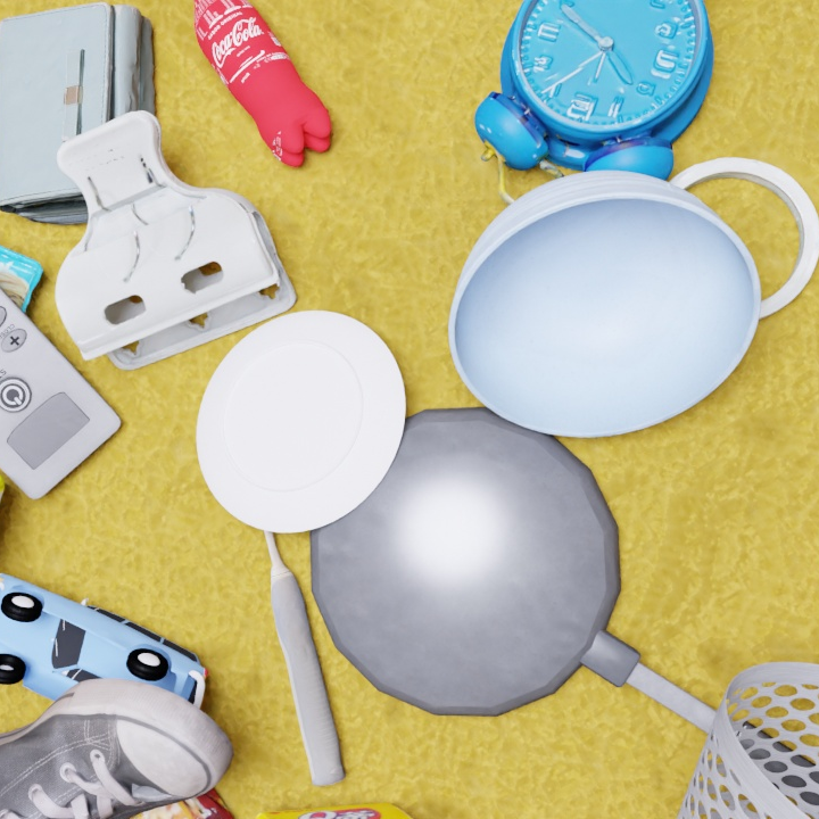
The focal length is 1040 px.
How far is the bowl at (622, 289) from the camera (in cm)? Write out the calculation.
Opposite edges: (451, 304), (760, 304)
True size ≈ 16.2 cm
Apparent size = 760 - 451 = 309 px
Depth = focal length · true size / apparent size = 1040 · 16.2 / 309 = 54.5 cm
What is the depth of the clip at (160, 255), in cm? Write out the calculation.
Opposite edges: (101, 124), (194, 346)
True size ≈ 13.7 cm
Apparent size = √((194 - 101)² + (346 - 124)²) = 241 px
Depth = focal length · true size / apparent size = 1040 · 13.7 / 241 = 59.1 cm
